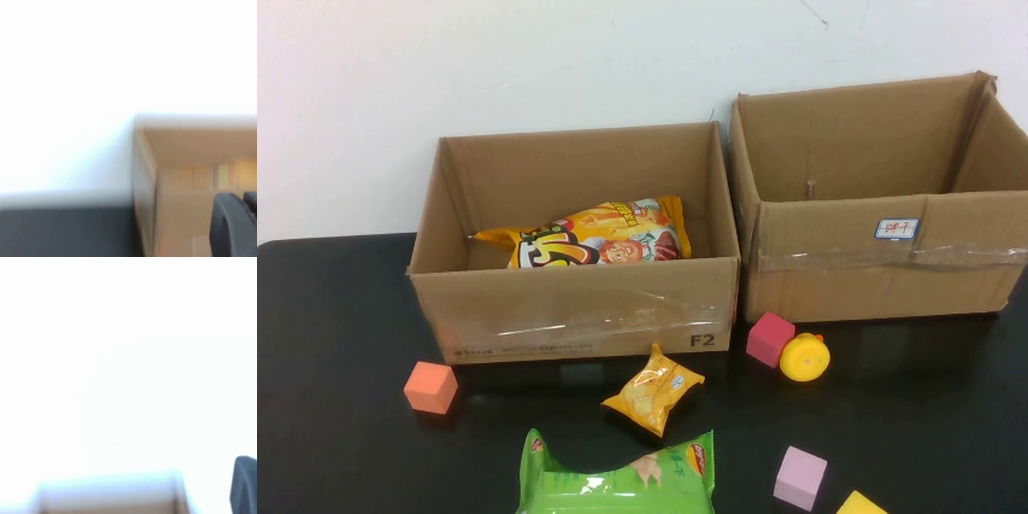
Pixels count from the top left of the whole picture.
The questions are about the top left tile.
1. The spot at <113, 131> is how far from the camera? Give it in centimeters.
63.5 centimeters
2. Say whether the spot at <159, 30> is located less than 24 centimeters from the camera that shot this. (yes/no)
No
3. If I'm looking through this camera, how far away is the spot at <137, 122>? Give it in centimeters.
63.3 centimeters
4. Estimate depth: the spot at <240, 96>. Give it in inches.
25.3 inches
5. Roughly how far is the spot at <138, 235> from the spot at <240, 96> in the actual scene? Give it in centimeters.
32.3 centimeters
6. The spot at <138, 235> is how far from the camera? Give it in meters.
0.598 meters
